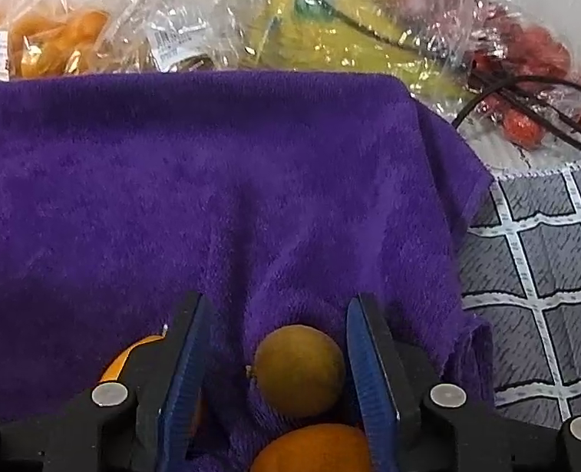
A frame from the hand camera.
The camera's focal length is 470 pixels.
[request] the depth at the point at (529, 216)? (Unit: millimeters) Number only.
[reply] 193
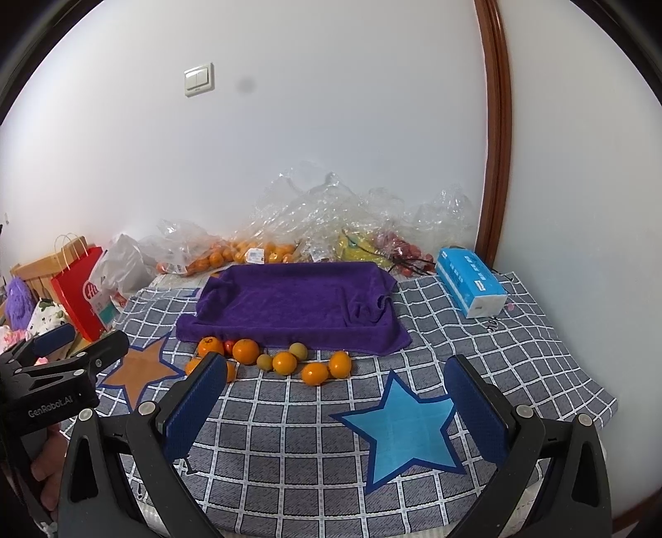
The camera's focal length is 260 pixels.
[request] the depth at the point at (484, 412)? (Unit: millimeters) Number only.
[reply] 70
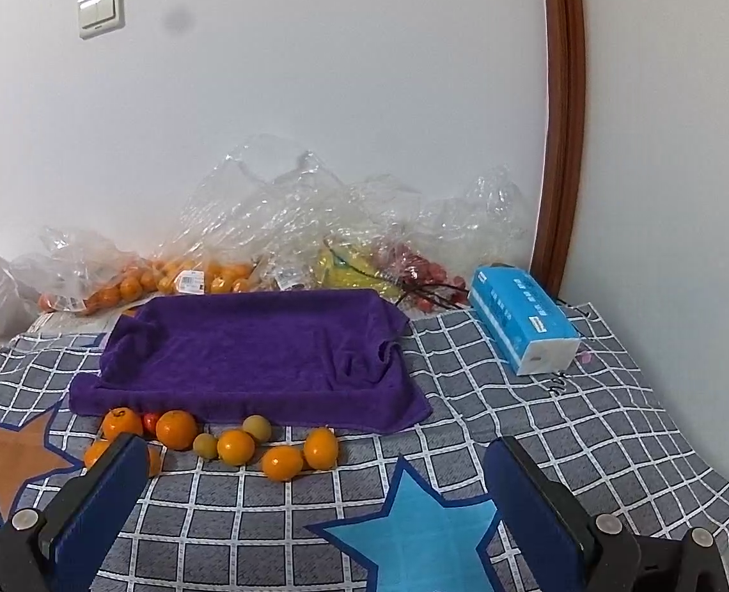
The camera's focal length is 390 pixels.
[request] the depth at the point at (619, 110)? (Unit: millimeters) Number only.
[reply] 485
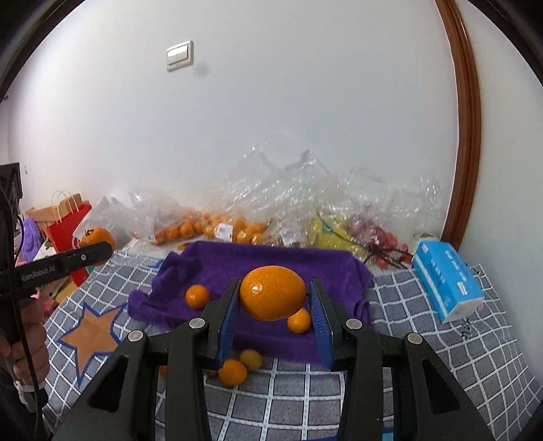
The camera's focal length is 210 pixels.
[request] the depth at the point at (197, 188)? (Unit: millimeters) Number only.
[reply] 558
